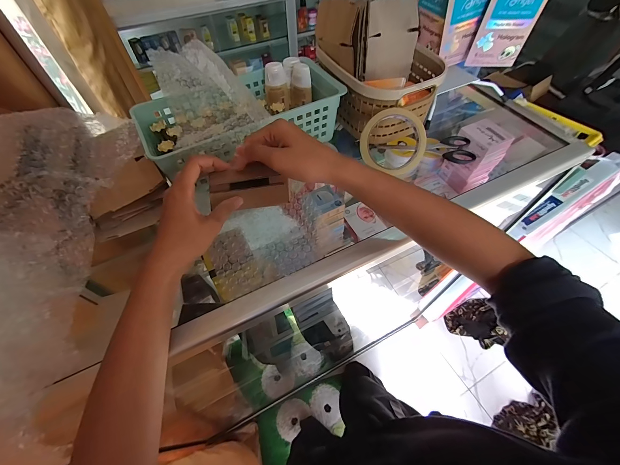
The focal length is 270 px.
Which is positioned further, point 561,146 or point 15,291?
point 561,146

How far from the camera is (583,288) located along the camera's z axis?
23.9cm

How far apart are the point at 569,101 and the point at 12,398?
141.3 centimetres

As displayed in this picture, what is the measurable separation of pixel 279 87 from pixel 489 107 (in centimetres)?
41.7

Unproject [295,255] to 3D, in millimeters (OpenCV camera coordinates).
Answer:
(-18, 30, 347)

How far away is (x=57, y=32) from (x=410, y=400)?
1.750 metres

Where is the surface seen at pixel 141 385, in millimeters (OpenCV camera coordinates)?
(-147, 133, 237)

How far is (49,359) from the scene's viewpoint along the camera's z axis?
26.5cm

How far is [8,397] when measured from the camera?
251 mm

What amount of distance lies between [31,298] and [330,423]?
1096 millimetres

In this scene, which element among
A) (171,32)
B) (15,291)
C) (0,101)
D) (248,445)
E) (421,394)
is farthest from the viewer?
(171,32)

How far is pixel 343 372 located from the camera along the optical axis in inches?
46.24

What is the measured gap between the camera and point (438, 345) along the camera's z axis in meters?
1.240

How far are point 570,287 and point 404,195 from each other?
0.542 feet

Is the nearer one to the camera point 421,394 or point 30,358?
point 30,358

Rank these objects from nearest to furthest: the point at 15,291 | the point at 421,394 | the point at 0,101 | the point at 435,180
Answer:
the point at 15,291, the point at 0,101, the point at 435,180, the point at 421,394

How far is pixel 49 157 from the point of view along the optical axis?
0.323 m

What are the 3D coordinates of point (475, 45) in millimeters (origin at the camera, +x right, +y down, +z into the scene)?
(253, -285, 415)

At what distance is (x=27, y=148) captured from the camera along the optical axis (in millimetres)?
317

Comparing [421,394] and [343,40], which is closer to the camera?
[343,40]

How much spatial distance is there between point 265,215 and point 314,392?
990mm

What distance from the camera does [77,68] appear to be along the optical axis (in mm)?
824

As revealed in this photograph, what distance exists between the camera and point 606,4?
2.622ft
